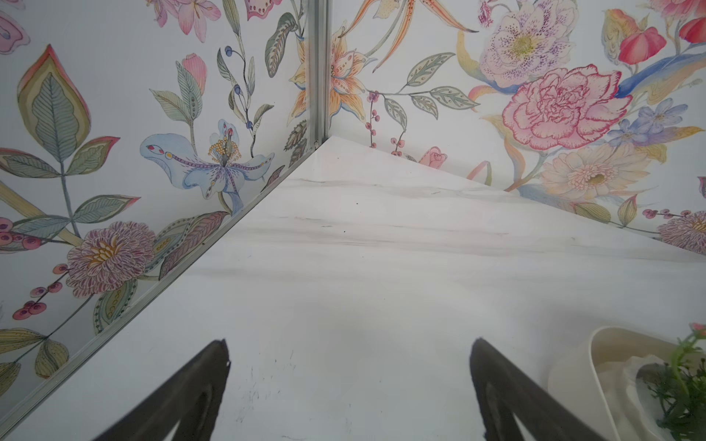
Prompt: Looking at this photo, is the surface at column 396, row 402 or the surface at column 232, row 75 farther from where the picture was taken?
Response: surface at column 232, row 75

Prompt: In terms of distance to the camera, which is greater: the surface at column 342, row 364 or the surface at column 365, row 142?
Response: surface at column 365, row 142

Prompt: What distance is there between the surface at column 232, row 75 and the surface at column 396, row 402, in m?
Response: 0.433

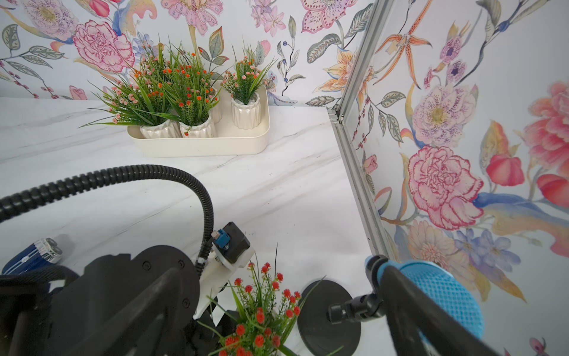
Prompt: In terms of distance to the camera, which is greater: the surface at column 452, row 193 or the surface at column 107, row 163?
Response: surface at column 107, row 163

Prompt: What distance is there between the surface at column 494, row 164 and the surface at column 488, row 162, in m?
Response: 0.008

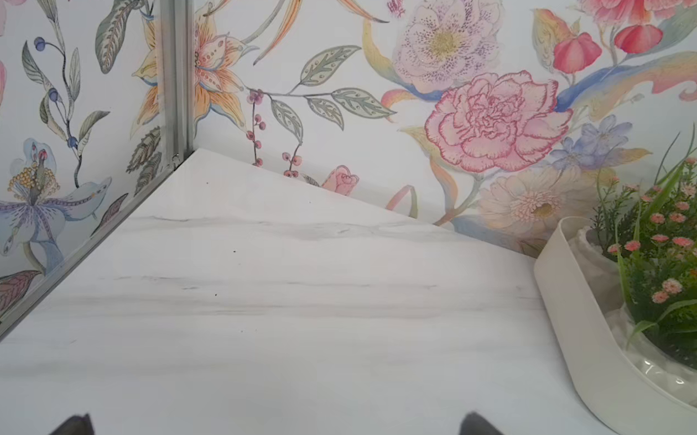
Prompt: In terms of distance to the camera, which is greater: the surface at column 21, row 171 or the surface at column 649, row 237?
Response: surface at column 649, row 237

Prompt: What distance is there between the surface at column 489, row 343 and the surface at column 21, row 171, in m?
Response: 0.525

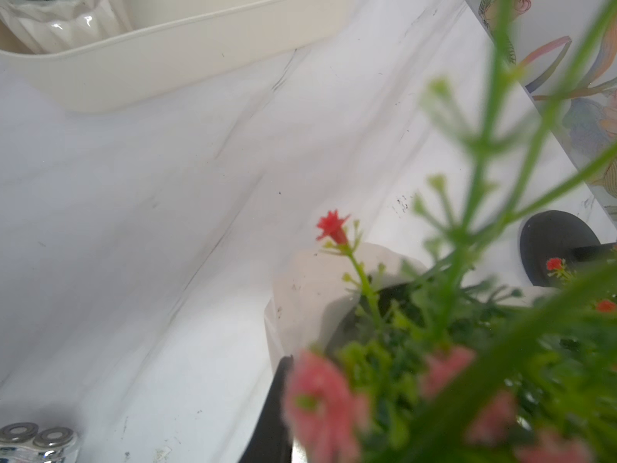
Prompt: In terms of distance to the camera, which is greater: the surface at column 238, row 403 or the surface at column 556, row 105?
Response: surface at column 556, row 105

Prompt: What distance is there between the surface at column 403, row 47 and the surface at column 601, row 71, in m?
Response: 0.282

